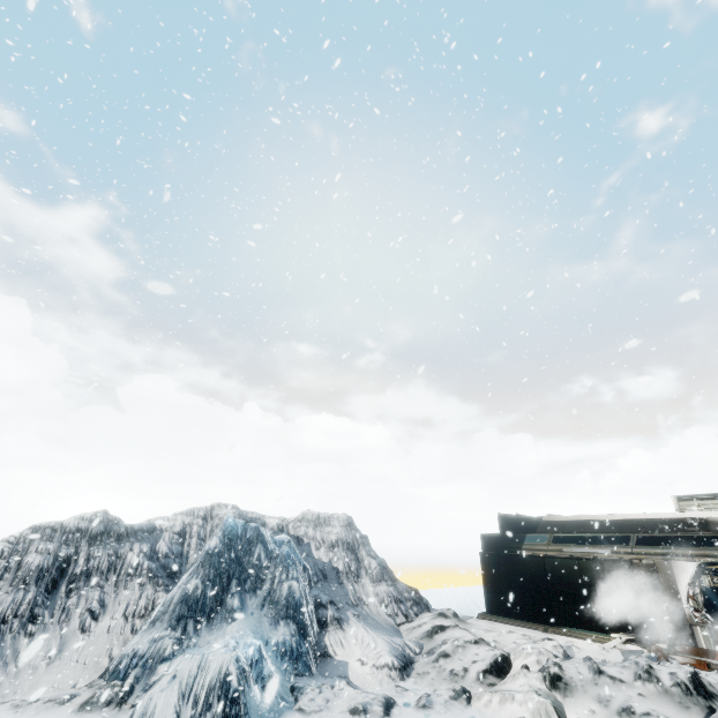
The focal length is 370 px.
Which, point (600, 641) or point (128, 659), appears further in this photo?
point (600, 641)

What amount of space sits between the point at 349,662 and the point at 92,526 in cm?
1247

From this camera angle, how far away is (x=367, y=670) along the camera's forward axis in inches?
509

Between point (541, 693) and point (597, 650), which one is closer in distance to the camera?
point (541, 693)

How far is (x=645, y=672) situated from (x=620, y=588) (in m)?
4.71

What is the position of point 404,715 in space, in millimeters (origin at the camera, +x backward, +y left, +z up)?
(-10348, -1278, -10040)

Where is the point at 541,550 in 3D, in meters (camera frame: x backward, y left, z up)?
(-17.82, -8.85, -9.37)

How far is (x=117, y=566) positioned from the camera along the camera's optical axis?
1599 cm

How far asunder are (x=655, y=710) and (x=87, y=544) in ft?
67.1

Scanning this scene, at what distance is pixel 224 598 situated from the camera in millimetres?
14648

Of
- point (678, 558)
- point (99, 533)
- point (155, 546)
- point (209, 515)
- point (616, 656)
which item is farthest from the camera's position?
point (209, 515)

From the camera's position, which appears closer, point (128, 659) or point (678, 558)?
point (128, 659)

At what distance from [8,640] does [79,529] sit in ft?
14.1

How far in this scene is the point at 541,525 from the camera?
20158 mm

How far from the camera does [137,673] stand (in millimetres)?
11274

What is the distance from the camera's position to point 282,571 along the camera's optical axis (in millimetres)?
16401

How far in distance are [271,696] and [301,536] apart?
1026 cm

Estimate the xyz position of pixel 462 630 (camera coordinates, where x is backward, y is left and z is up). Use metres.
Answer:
(-15.30, -4.28, -11.38)

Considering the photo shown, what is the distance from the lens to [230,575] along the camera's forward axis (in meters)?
15.7

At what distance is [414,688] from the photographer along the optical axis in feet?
40.3

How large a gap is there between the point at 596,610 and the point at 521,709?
7.20 m

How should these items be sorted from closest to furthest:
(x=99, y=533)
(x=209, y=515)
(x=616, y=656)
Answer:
(x=616, y=656)
(x=99, y=533)
(x=209, y=515)

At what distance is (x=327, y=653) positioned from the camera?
13.9 metres
